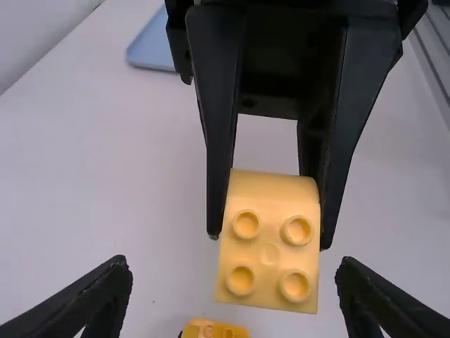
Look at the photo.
Q1. From the camera's view, which side of the yellow block located at (200, 327) should you push, left or right, to slide it toward the fitted block located at (271, 229)?
A1. left

Q2. Counting pixel rows from the top of the image, which of the yellow block located at (200, 327) or the fitted block located at (271, 229) has the lower row index?
A2. the fitted block

Q3. If pixel size alone were used to judge real size, would that method underestimate or overestimate the fitted block located at (271, 229) relative to the yellow block located at (200, 327)?
A3. overestimate

Q4. After rotating the frame by 180°, which direction from the yellow block located at (200, 327), right or left, would you look to find the fitted block located at (271, 229)?
A4. left

Q5. In image coordinates where y increases downward, which object has the bigger y value: the yellow block located at (200, 327) or the fitted block located at (271, 229)?
A5. the yellow block

